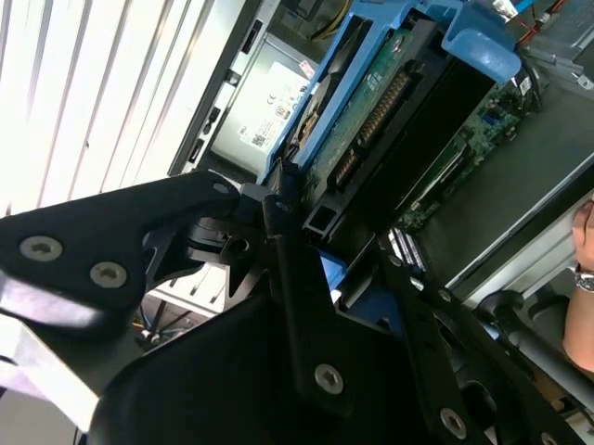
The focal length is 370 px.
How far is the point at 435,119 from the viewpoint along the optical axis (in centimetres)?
10.5

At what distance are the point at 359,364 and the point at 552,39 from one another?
16.00 inches

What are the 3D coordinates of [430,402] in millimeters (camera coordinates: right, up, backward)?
(26, -35, -69)

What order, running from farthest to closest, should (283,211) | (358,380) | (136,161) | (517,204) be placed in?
1. (136,161)
2. (517,204)
3. (283,211)
4. (358,380)

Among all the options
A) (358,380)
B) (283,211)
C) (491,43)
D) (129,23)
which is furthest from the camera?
(129,23)

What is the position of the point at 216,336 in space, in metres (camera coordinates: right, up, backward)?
(-0.015, -0.022, -0.070)

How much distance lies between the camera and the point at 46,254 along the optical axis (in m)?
0.066

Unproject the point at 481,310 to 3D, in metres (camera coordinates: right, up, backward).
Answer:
(0.350, -0.169, -0.689)

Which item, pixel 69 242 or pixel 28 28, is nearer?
pixel 69 242

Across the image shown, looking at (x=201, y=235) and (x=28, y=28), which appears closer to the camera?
(x=201, y=235)

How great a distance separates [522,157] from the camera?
1.425ft

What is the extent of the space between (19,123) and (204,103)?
35.8 cm

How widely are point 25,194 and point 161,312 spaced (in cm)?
114.3

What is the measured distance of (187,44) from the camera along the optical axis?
0.446 meters

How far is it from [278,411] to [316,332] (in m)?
0.016

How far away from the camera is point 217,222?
10.8 centimetres

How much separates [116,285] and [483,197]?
48.2 cm

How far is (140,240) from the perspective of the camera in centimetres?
7.9

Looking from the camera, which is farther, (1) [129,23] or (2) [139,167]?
(2) [139,167]

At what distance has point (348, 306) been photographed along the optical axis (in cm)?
12.2

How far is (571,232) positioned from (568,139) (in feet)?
0.943

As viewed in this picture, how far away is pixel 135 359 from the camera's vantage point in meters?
0.065

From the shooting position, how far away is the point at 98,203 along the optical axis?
8.2 cm
